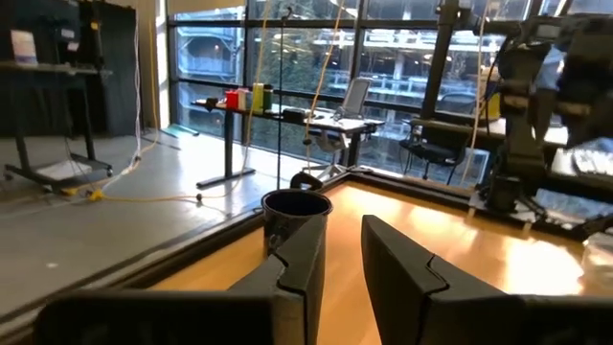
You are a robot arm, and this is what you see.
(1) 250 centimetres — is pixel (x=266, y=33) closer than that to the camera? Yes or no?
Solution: No.
